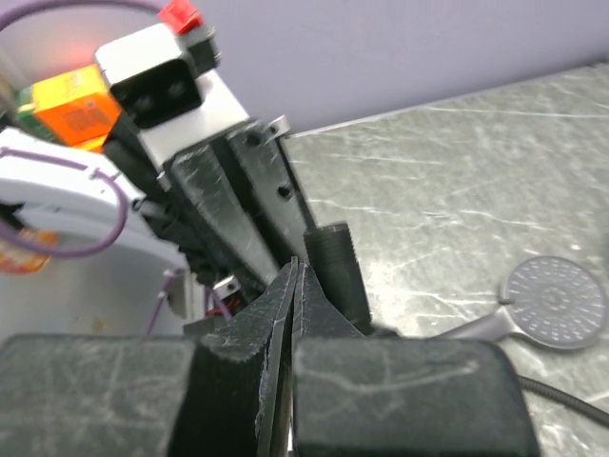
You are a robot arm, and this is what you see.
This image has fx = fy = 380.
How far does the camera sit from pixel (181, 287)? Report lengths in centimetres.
about 54.5cm
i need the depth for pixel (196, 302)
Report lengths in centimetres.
about 52.9cm
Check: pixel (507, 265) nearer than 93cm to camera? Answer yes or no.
yes
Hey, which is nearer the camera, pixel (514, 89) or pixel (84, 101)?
pixel (84, 101)
